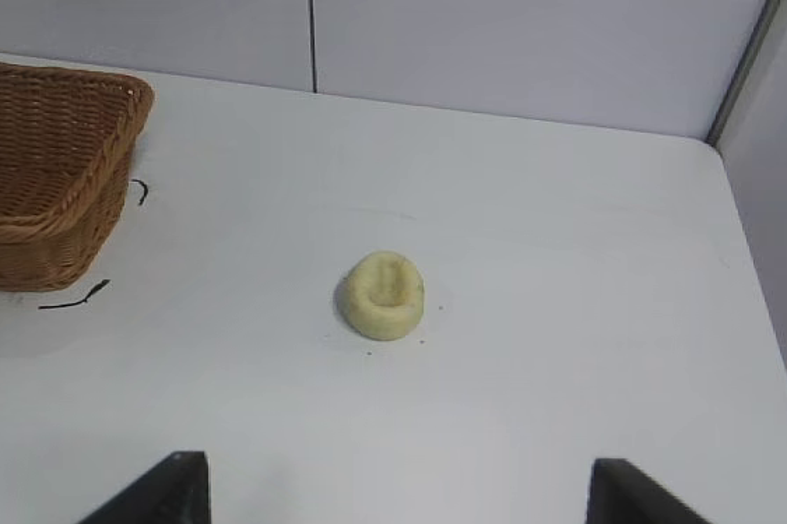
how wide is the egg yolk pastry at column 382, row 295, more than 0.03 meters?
yes
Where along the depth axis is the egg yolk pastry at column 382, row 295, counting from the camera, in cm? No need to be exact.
around 48 centimeters
